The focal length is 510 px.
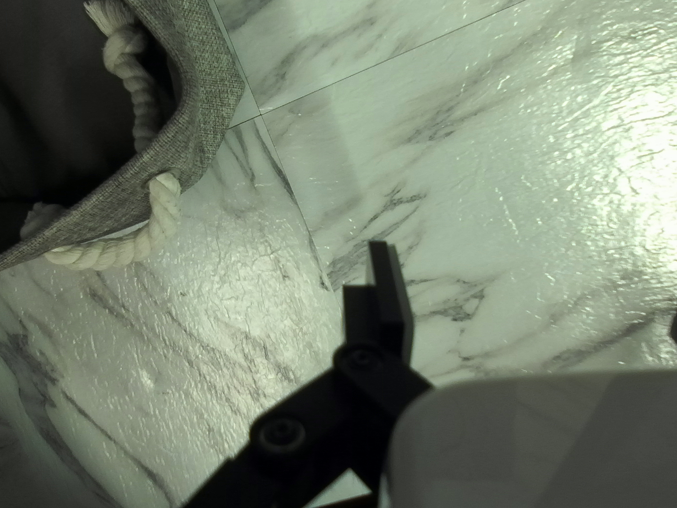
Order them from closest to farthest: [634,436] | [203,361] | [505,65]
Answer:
[634,436] < [505,65] < [203,361]

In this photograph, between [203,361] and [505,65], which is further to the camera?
[203,361]

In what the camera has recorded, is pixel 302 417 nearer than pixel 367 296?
Yes

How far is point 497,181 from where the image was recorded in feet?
1.13

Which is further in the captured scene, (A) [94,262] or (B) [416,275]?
(B) [416,275]

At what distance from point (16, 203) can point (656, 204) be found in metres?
0.42

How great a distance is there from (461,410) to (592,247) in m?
0.32

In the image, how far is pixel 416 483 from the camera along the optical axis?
0.211 ft

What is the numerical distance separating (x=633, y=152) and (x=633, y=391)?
0.31 meters

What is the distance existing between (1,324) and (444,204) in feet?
1.18

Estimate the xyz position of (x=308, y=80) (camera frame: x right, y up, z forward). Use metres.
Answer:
(-0.020, 0.115, 0.339)

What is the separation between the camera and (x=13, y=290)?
393mm

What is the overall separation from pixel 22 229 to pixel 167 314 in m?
0.13

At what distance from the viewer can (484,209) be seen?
349 mm

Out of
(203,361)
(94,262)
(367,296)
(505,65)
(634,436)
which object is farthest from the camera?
(203,361)

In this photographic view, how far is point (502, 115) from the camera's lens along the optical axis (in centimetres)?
33.4

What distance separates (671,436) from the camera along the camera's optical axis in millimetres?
67

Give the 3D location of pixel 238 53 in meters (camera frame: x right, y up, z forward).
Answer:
(-0.067, 0.133, 0.338)

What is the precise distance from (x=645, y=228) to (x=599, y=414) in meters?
0.32

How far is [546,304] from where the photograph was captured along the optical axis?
361mm

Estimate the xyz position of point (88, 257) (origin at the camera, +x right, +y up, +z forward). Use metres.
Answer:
(-0.142, -0.002, 0.284)

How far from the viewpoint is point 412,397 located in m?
0.09

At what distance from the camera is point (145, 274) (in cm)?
38.2
